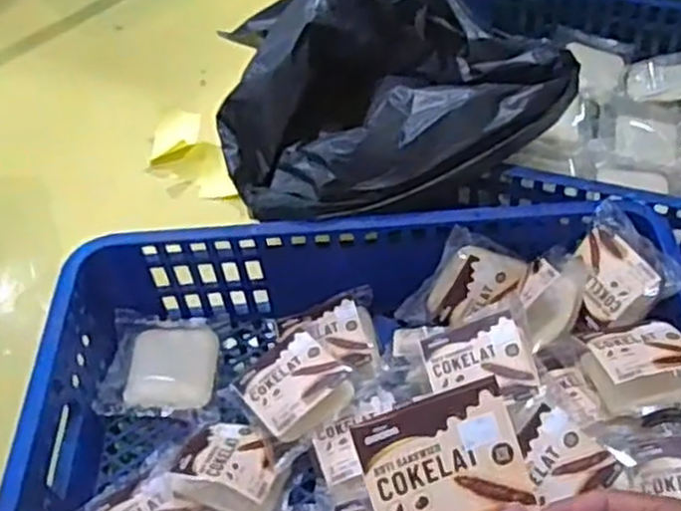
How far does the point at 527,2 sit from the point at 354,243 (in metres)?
0.53

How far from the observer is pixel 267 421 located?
0.73 meters

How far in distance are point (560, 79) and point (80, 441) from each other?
2.012 feet

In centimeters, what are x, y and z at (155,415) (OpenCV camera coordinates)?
(-18.9, 16.7, 81.3)

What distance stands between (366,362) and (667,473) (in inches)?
12.96

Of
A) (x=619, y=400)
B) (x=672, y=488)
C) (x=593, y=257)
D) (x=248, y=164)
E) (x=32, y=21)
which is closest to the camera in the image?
(x=672, y=488)

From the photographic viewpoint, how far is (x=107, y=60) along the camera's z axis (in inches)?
60.92

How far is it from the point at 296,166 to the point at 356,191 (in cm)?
7.1

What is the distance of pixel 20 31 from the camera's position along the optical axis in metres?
1.61

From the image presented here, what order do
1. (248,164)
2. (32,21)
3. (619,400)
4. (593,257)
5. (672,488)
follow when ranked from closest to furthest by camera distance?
1. (672,488)
2. (619,400)
3. (593,257)
4. (248,164)
5. (32,21)

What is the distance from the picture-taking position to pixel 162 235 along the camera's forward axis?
2.700ft

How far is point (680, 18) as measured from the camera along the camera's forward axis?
3.329ft

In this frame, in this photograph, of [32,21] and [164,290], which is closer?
[164,290]

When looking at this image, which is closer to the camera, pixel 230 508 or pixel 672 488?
pixel 672 488

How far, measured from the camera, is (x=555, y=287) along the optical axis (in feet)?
2.45

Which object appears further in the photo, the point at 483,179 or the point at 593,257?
the point at 483,179

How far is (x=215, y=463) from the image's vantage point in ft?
2.30

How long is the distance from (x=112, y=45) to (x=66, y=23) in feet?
0.41

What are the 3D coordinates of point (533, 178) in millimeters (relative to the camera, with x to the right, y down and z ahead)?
(220, -87, 857)

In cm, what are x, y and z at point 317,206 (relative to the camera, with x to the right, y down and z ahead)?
(-2.2, -5.0, 81.0)

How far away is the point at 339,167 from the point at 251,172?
106 mm

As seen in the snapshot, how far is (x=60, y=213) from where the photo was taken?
125.1cm

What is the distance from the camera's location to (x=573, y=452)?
584 millimetres
